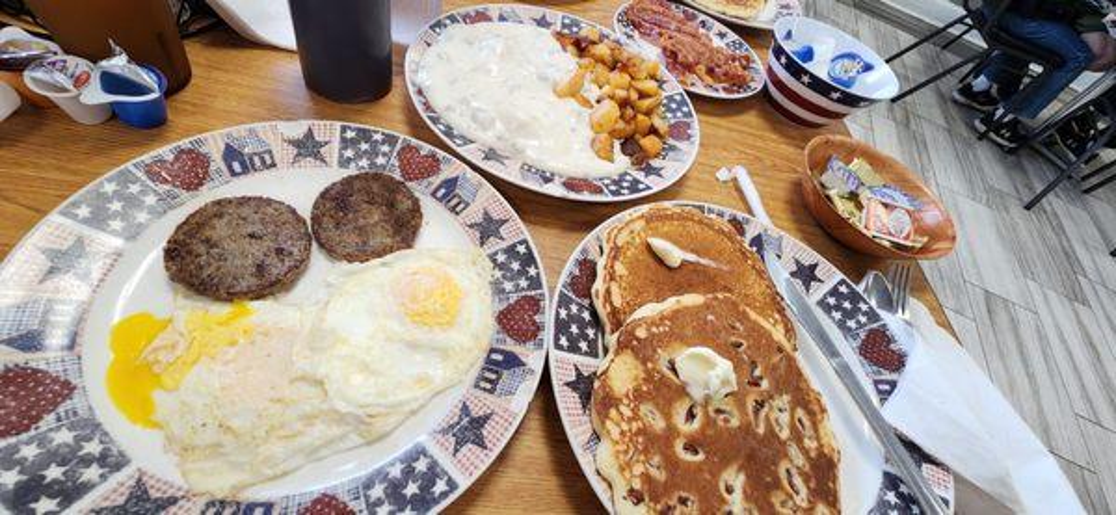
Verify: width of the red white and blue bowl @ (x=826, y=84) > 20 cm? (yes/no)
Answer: No.
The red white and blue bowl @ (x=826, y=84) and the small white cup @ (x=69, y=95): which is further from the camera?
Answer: The red white and blue bowl is further away.
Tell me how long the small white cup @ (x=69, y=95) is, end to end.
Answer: About 5.0 cm.
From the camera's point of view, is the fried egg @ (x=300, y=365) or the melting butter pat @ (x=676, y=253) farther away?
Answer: The melting butter pat is the farther one.
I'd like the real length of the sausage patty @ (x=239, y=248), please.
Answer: Looks like 7.8 cm.
